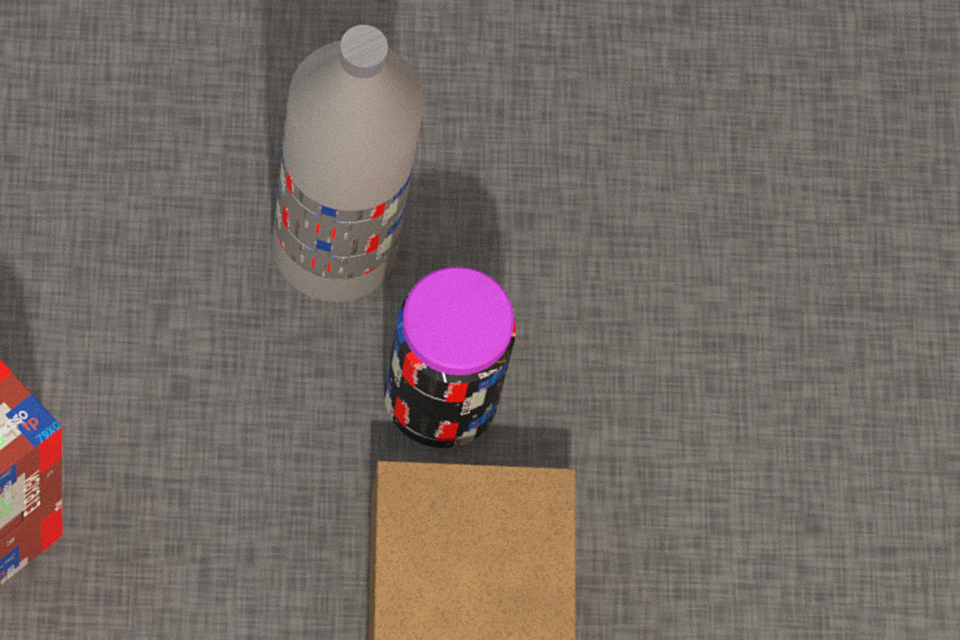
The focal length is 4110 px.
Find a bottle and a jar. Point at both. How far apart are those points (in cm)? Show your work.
Bottle: at (346, 166), depth ≈ 265.5 cm
Jar: at (449, 357), depth ≈ 269.4 cm
Offset in the image plane ≈ 14.1 cm
Depth offset = 269.4 − 265.5 = 3.9 cm
Straight-line distance = √(offset in the image plane² + depth offset²) = √(14.1² + 3.9²) = 14.6 cm
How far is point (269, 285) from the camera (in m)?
2.86
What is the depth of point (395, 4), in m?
2.95
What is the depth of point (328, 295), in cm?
285.1
